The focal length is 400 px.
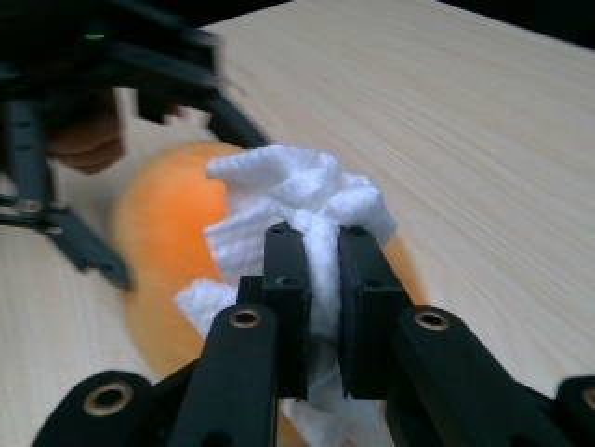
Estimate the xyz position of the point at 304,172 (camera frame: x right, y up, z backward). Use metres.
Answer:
(0.002, 0.014, -0.114)

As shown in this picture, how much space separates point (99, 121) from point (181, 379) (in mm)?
173

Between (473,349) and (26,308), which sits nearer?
(473,349)

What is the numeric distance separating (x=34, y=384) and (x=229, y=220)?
0.578 ft

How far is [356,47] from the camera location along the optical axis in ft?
1.54

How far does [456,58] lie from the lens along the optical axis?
441 mm

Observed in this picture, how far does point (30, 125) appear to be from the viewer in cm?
14.7

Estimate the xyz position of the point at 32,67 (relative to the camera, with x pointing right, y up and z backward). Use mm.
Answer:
(-102, 60, -148)

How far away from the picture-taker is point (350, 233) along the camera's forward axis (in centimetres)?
9.8

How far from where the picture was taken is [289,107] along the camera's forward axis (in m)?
0.38

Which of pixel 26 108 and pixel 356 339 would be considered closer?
pixel 356 339

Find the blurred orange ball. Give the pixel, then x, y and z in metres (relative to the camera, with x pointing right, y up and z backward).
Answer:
(168, 231), at (-0.042, -0.003, -0.129)

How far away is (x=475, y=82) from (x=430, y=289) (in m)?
0.26

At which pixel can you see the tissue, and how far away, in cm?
[300, 200], 10.8 cm

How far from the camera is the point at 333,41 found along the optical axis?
481 mm

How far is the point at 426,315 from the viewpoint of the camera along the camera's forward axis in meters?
0.07

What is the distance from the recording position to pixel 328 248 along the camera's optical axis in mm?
95

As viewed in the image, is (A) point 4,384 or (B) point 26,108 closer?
(B) point 26,108

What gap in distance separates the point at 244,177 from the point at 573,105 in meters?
0.38
